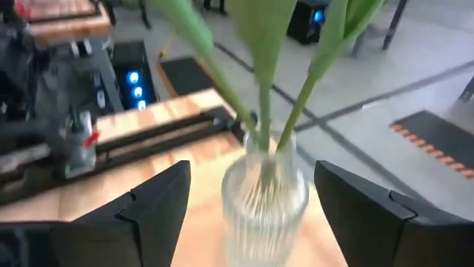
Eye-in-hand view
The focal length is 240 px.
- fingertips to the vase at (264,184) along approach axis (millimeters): 26
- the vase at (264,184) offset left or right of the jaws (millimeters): 6 right
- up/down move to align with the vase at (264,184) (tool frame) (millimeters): 23 down
